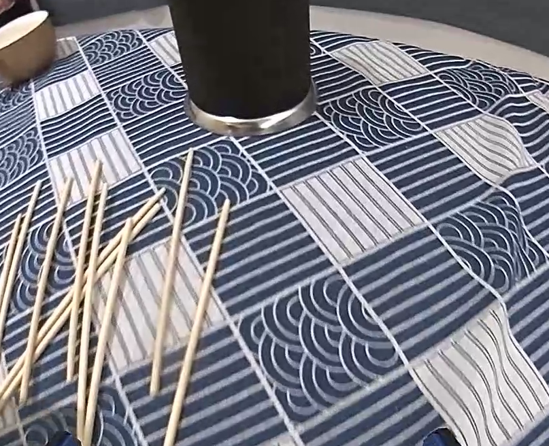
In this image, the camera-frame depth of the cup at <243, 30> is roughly 11 in.
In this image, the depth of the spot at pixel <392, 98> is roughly 15 in.
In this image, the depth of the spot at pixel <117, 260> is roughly 10 in.
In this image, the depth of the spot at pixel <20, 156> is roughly 14 in.
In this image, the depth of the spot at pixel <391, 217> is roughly 11 in.
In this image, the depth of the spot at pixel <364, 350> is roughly 9 in.
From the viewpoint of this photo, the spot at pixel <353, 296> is 10 in away.
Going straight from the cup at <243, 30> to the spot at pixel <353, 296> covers 8 in.
